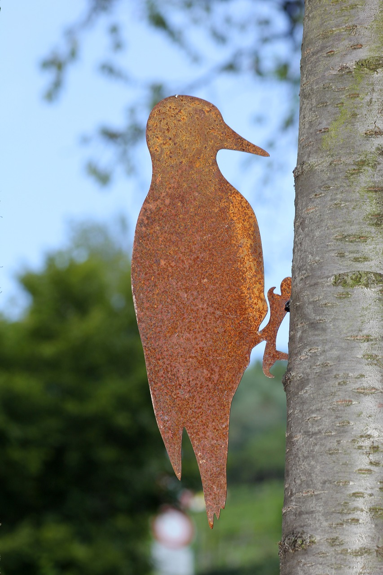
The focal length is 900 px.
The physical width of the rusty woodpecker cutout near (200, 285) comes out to 10.7cm.
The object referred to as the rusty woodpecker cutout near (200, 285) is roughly 29.5cm long.
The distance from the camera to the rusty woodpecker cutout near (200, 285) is 62.1cm.
